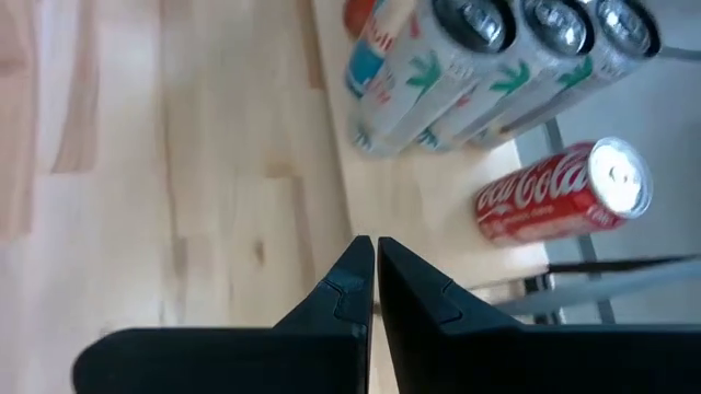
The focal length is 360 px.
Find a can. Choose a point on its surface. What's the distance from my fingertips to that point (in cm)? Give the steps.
Where the fingertips would meet: at (382, 253), depth ≈ 10.9 cm
Can: at (573, 196), depth ≈ 23.8 cm
Forward = object depth - fingertip depth = 23.8 - 10.9 = 12.9 cm
Right of the fingertips ≈ 14.1 cm
Down from the fingertips ≈ -1.6 cm
Total distance = √(forward² + right² + down²) = √(12.9² + 14.1² + (-1.6)²) = 19.2 cm
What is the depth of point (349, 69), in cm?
32.5
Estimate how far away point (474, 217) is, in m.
0.342
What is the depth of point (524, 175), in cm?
28.1
